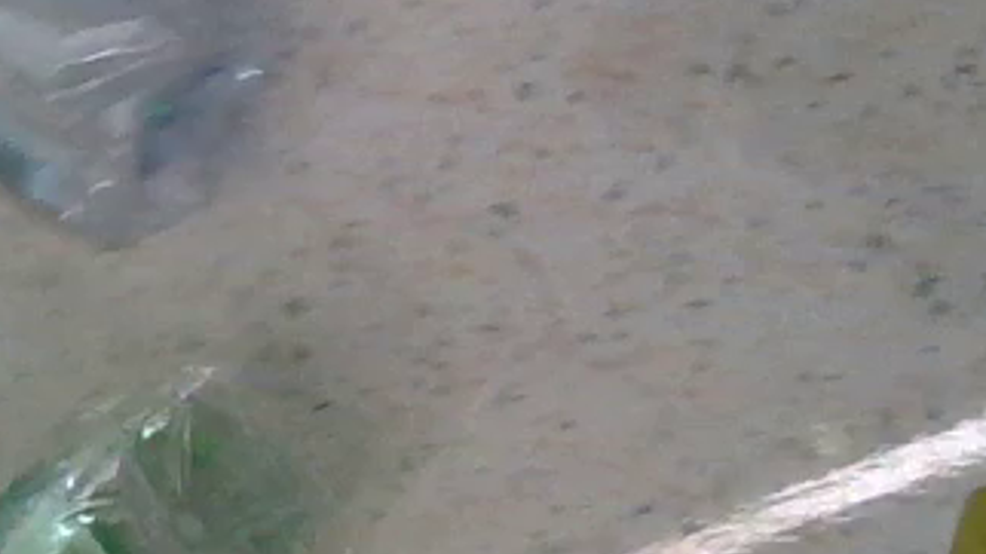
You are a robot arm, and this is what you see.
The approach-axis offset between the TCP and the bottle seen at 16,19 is 0.114 m.
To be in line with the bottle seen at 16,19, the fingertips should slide 0.054 m left.
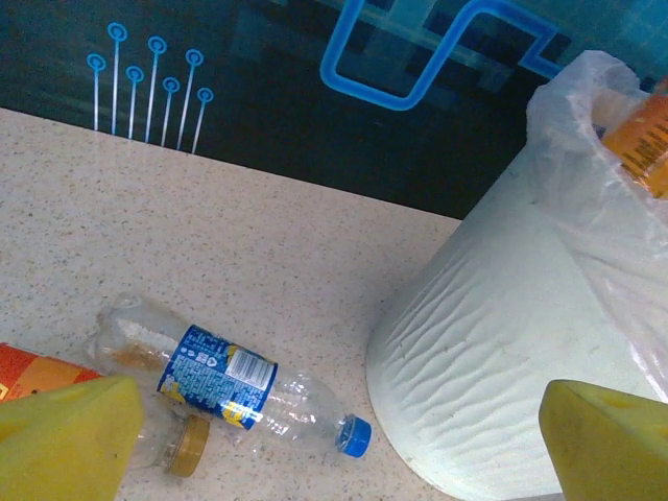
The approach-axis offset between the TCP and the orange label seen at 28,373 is 0.116 m.
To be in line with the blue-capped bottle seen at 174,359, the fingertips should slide 0.120 m left.
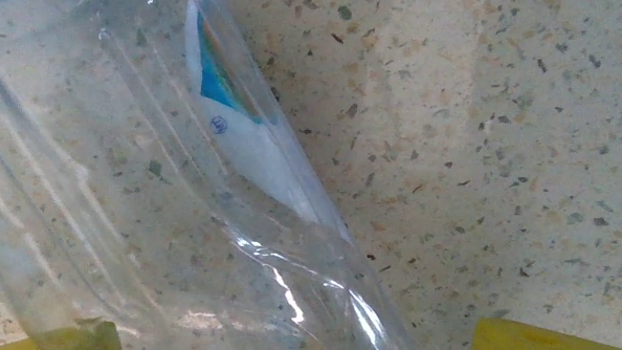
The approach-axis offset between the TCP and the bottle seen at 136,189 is 0.025 m.
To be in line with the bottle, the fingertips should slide 0.040 m left.
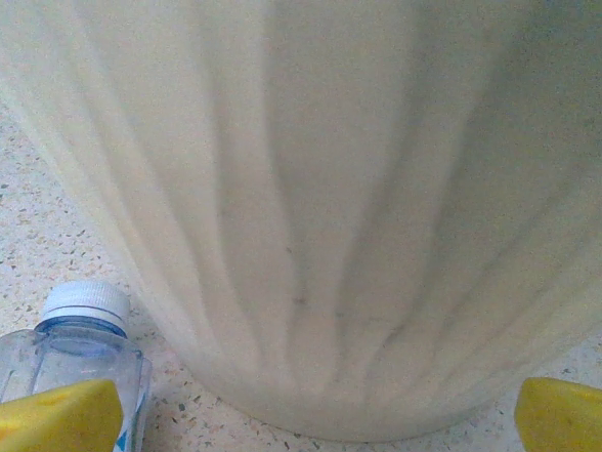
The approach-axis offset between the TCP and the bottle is 0.050 m.
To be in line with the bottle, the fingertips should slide 0.089 m left.
